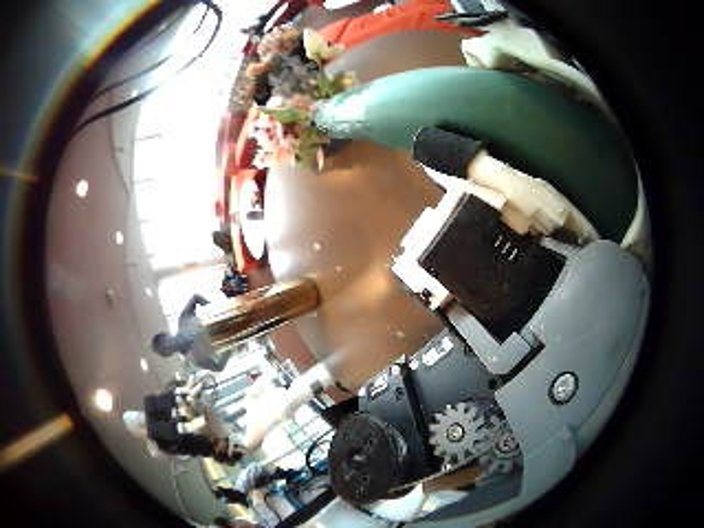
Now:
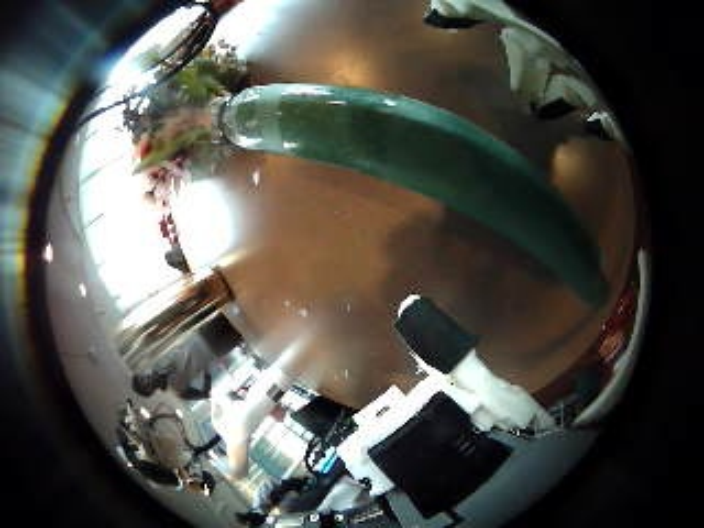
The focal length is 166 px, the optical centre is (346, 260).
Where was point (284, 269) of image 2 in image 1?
[402, 309]
